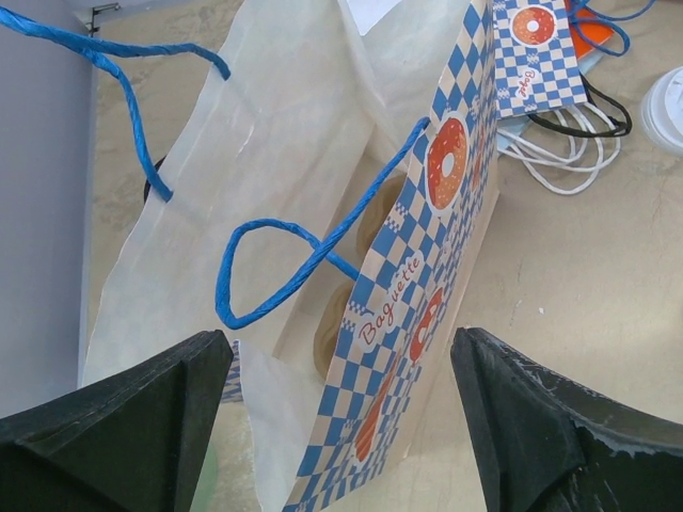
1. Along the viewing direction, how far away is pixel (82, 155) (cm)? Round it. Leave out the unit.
61
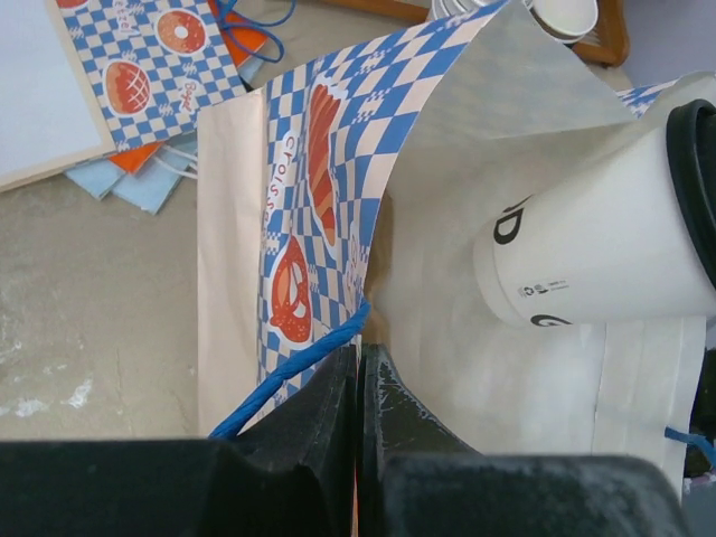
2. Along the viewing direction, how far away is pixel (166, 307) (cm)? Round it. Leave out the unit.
44
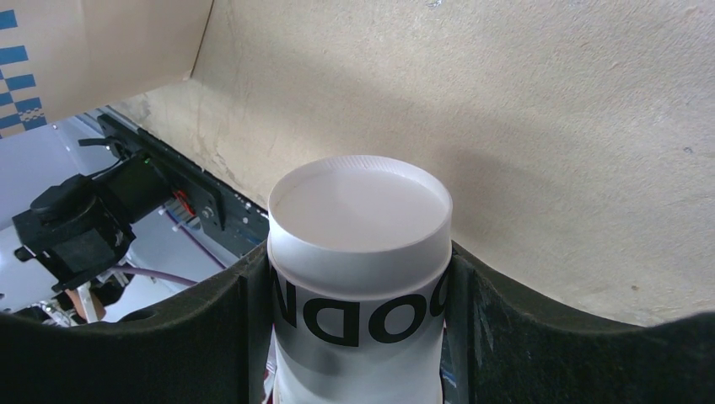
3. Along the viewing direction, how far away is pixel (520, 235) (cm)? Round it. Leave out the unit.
21
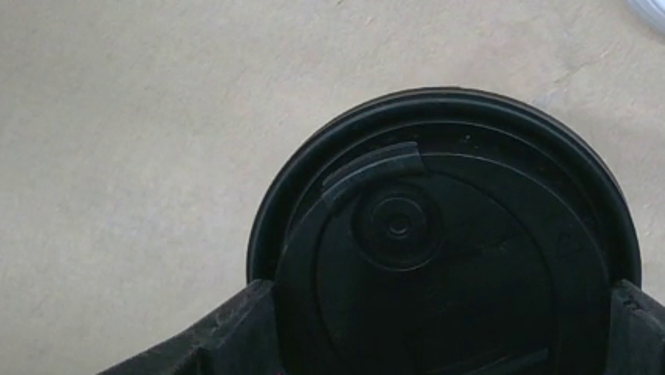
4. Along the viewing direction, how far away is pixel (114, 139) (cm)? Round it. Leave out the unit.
31
